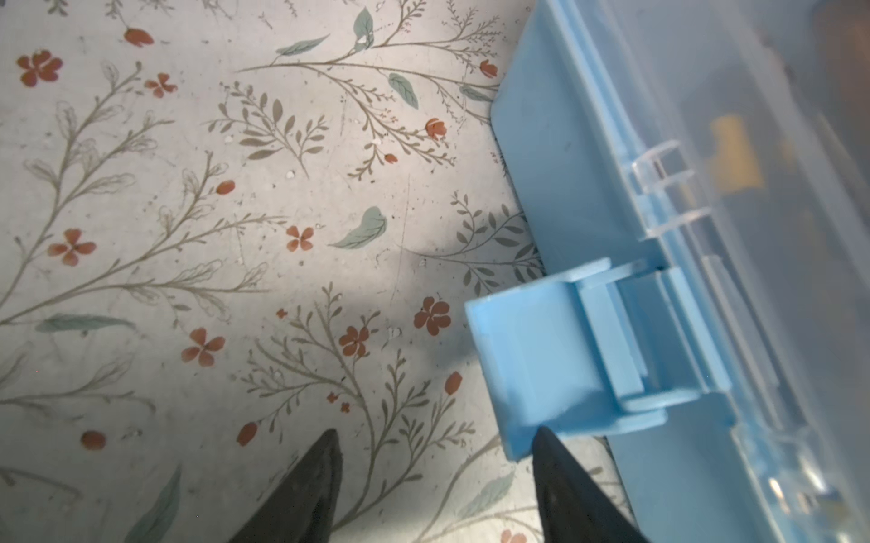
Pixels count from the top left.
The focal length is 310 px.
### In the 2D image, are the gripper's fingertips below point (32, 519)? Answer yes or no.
No

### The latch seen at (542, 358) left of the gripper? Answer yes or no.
No

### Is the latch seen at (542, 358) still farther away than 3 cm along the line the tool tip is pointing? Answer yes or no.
No

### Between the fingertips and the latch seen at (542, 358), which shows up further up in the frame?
The latch seen at (542, 358)

